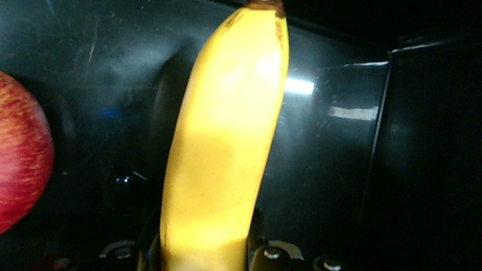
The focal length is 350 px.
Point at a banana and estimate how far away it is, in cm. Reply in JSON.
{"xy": [230, 107], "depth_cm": 11.7}
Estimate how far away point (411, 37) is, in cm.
19.4
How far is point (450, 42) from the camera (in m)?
0.18
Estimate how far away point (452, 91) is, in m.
0.18
